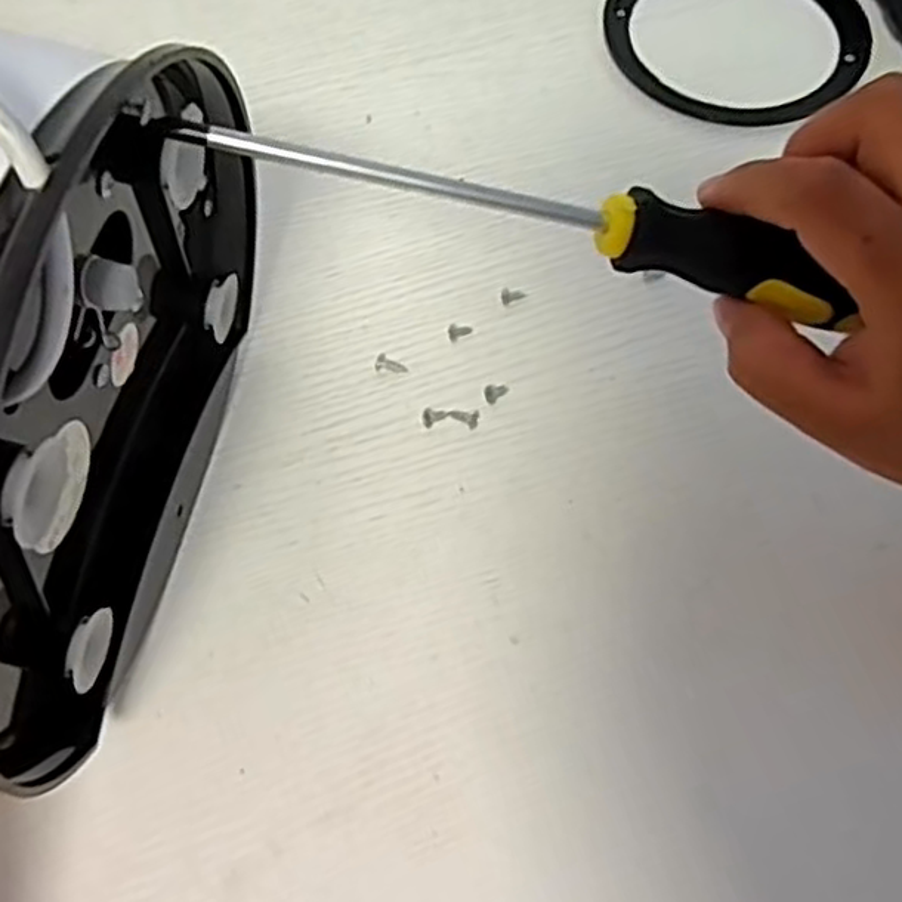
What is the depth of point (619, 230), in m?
0.247
